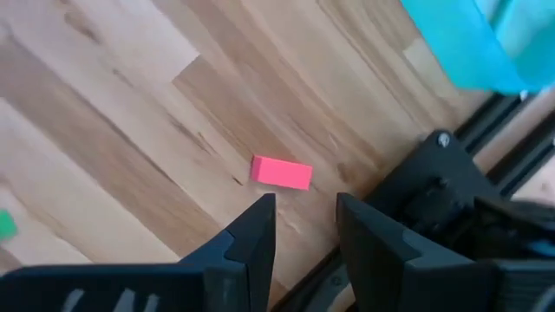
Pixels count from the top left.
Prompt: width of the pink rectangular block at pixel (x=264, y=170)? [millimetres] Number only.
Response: 22

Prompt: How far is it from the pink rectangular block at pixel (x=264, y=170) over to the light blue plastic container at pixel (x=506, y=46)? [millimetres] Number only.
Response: 255

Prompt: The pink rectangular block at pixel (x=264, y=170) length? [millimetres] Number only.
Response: 52

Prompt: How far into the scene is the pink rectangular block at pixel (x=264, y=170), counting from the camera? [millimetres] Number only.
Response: 238

